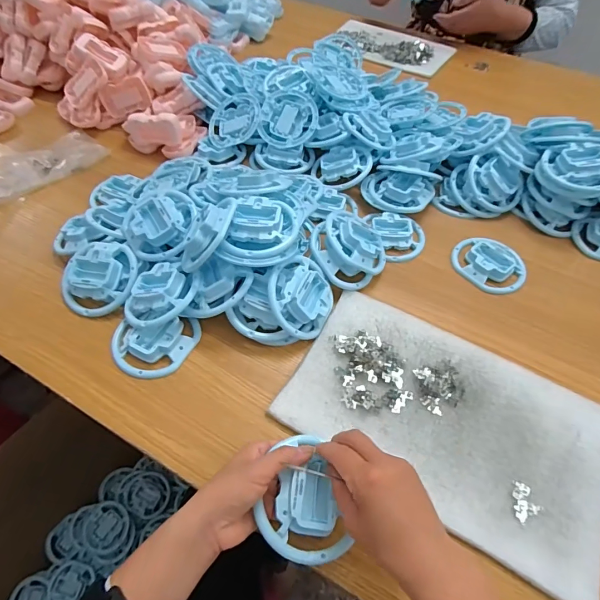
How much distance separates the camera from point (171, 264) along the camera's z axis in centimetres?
48.7

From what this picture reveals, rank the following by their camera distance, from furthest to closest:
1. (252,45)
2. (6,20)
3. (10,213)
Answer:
(252,45) > (6,20) > (10,213)

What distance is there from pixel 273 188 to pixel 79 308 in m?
0.290

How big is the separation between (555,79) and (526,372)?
0.760 metres

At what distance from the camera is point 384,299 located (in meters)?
0.535

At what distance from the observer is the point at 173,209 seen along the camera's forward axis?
20.28 inches

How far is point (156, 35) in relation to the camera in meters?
0.762

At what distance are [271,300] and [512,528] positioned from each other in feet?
1.078

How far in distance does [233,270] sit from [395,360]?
0.222 metres

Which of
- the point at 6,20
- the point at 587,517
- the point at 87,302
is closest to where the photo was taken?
the point at 587,517

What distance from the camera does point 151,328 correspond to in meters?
0.470

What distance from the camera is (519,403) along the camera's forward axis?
44.5 cm

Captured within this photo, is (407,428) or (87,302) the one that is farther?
(87,302)

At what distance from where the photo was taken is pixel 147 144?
2.278 ft

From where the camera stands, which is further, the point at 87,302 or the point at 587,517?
the point at 87,302

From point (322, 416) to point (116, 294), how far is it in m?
0.297

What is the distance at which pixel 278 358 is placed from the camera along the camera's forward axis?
477mm

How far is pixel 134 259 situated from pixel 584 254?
2.138 feet

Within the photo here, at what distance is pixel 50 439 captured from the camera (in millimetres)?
820

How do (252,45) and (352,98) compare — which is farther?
(252,45)

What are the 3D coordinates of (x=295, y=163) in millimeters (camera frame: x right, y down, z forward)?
(-8, -233, 672)

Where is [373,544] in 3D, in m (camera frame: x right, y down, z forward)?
(0.053, 0.176, 0.284)

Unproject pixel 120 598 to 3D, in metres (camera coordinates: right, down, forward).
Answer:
(-0.129, 0.214, 0.283)
